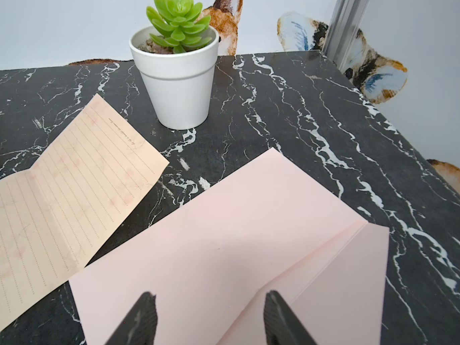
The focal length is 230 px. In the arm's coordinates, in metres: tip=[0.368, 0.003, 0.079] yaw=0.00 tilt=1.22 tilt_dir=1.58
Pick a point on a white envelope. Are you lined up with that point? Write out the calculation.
White envelope: pixel (265, 233)
Spot straight below the gripper: (213, 334)
Error right in the image ≈ 0.043 m
Error up in the image ≈ 0.065 m
Image right, in the arm's axes = (cos(yaw), sin(yaw)) = (cos(0.00), sin(0.00)) = (1.000, 0.000)
Image up, in the arm's axes = (-sin(yaw), cos(yaw)) = (0.000, 1.000)
Move = error right × image right + error up × image up = 0.043 × (1.000, 0.000) + 0.065 × (0.000, 1.000) = (0.043, 0.065) m
Goal = tip + move = (0.368, 0.003) + (0.043, 0.065) = (0.411, 0.068) m
Distance to move = √(0.043² + 0.065²) = 0.078 m
Lined up (within 0.02 m)? 0.078 ≥ 0.02, so no
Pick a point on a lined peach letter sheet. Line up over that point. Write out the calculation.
Lined peach letter sheet: pixel (53, 211)
Spot straight below the gripper: (213, 334)
Error right in the image ≈ -0.144 m
Error up in the image ≈ 0.086 m
Image right, in the arm's axes = (cos(yaw), sin(yaw)) = (cos(0.00), sin(0.00)) = (1.000, 0.000)
Image up, in the arm's axes = (-sin(yaw), cos(yaw)) = (0.000, 1.000)
Move = error right × image right + error up × image up = -0.144 × (1.000, 0.000) + 0.086 × (0.000, 1.000) = (-0.144, 0.086) m
Goal = tip + move = (0.368, 0.003) + (-0.144, 0.086) = (0.224, 0.089) m
Distance to move = √((-0.144)² + 0.086²) = 0.168 m
Lined up before the move (within 0.02 m)? 0.168 ≥ 0.02, so no
